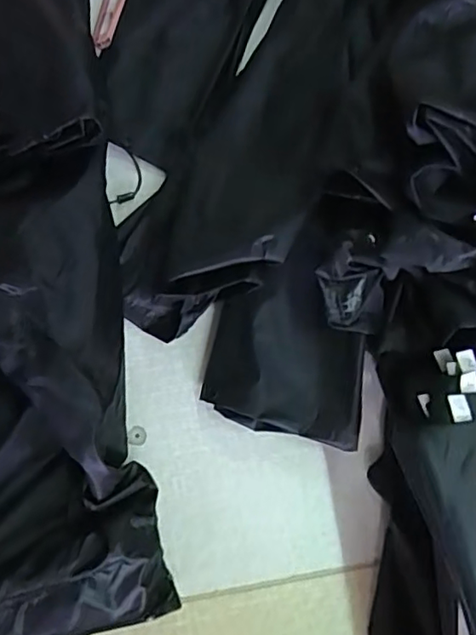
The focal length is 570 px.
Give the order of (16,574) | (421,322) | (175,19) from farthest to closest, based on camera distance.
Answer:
(175,19) → (421,322) → (16,574)

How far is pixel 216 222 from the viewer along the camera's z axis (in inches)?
17.56

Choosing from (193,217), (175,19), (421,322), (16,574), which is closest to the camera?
(16,574)

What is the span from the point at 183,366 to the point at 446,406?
189 mm

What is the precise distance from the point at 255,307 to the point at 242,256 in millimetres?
43

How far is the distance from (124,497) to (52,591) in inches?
2.75

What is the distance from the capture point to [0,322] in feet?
1.24

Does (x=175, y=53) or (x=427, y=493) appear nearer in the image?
(x=427, y=493)

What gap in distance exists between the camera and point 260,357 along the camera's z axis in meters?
0.42

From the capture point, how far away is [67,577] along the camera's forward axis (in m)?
0.37

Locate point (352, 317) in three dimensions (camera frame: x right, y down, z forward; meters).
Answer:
(0.075, -0.002, 0.398)

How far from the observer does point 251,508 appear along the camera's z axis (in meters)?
0.45

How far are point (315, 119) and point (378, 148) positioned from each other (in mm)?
55

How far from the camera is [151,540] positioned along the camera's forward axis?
15.87 inches

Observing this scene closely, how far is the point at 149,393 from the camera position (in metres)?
0.45

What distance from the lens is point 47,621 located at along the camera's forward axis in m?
0.37

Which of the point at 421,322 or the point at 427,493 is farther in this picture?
the point at 421,322

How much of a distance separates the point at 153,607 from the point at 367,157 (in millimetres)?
339

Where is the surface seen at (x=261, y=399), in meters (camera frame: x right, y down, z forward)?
(0.015, 0.056, 0.419)

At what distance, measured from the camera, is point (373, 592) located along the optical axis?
45.2 centimetres

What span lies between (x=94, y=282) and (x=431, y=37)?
30.8 centimetres

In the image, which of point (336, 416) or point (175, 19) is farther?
point (175, 19)

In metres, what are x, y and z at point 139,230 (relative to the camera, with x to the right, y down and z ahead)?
(-0.083, -0.073, 0.461)
